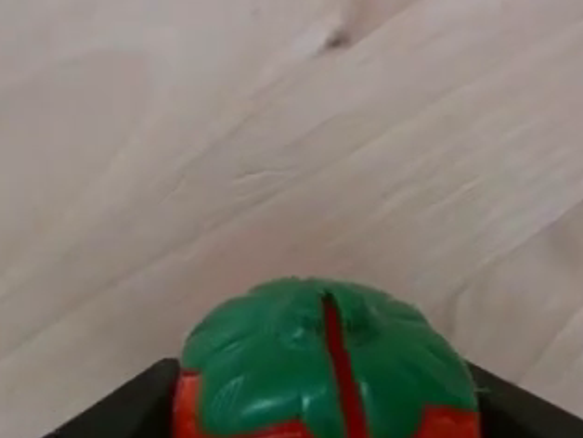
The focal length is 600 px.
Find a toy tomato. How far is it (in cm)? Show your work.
Location: (329, 420)
Endpoints: (173, 419), (477, 434)
Size in the image = √((477 − 173)² + (434 − 419)²) = 304 px
Physical size ≈ 4.0 cm
Distance = focal length × physical size / size in the image = 600 × 4.0 / 304 = 7.9 cm
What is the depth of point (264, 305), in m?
0.086
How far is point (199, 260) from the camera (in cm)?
11.0
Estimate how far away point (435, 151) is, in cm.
10.8
